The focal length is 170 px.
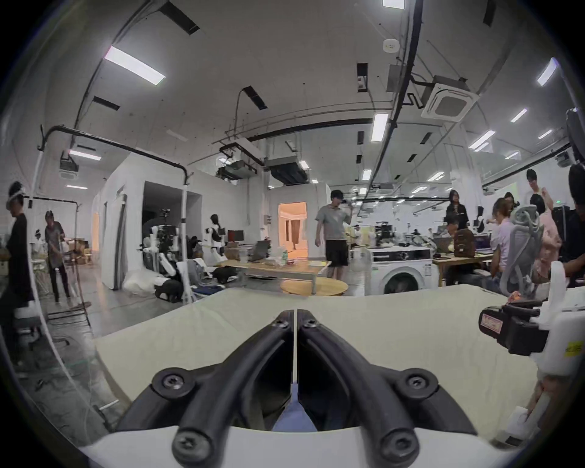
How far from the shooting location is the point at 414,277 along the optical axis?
1.254m

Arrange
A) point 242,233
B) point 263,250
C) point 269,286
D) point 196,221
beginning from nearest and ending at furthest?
point 263,250
point 269,286
point 196,221
point 242,233

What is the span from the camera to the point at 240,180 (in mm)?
6458

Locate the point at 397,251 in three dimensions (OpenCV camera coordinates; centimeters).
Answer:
(89.3, 14.3, 130.9)

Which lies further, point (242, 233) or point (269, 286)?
point (242, 233)

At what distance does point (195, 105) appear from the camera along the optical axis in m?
3.957

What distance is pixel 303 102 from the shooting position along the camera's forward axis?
4.472 m

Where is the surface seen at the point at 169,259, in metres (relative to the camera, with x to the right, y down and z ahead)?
(-1.985, 0.404, 2.333)

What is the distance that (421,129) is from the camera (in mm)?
4897

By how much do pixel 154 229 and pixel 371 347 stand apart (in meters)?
2.995

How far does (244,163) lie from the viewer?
5.324m

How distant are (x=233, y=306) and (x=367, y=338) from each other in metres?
0.733

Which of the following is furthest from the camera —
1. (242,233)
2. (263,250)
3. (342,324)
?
(242,233)

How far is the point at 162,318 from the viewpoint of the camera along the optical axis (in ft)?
2.096

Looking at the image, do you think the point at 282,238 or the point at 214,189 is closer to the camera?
the point at 214,189

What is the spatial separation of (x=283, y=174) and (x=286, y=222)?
189.7cm

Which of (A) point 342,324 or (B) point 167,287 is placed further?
(B) point 167,287

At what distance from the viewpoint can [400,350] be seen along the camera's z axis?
0.436 meters

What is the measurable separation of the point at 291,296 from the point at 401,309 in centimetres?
72.4

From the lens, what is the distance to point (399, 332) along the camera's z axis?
21.74 inches

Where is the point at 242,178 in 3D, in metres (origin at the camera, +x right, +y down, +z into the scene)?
(-1.924, -2.174, 6.293)

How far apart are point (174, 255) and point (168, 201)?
3.046 m

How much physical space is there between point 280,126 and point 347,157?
3.905m
